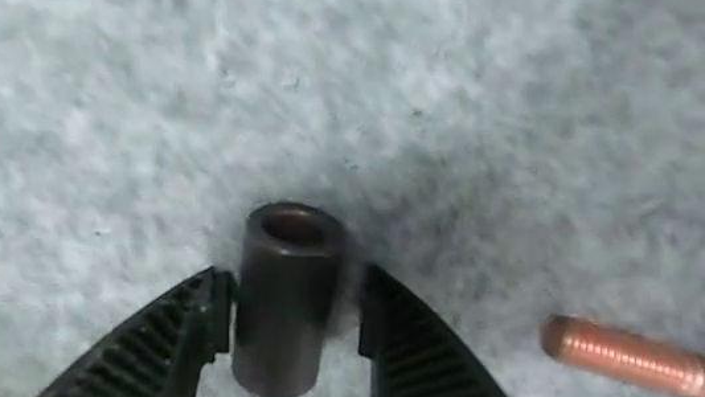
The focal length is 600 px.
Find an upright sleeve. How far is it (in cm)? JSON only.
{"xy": [285, 297], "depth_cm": 11.6}
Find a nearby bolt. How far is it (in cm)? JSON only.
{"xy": [623, 355], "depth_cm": 12.5}
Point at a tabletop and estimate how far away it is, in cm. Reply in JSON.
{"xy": [57, 58], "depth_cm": 11.0}
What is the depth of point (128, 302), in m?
0.136
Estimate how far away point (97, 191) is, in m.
0.123
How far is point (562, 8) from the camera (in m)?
0.101
